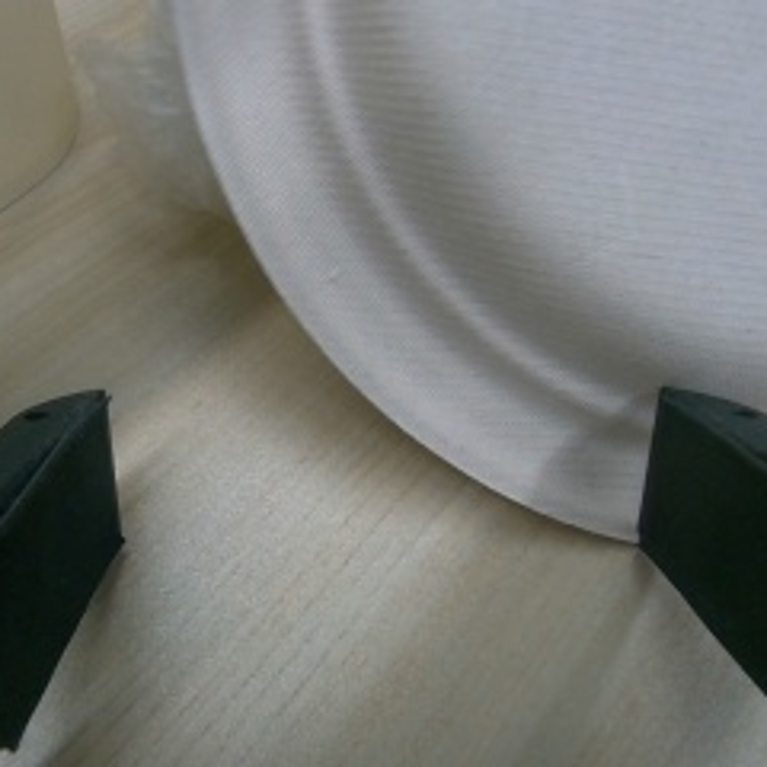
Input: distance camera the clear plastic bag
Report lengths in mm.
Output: 148 millimeters
